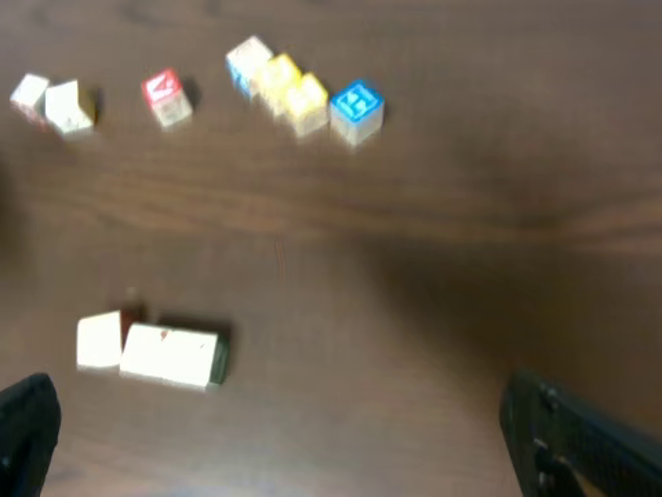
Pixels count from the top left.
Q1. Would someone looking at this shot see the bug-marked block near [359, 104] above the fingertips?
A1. yes

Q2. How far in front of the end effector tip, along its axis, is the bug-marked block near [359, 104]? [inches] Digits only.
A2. 10.8

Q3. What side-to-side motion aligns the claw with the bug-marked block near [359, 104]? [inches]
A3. right by 2.5

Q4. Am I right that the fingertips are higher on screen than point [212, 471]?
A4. yes

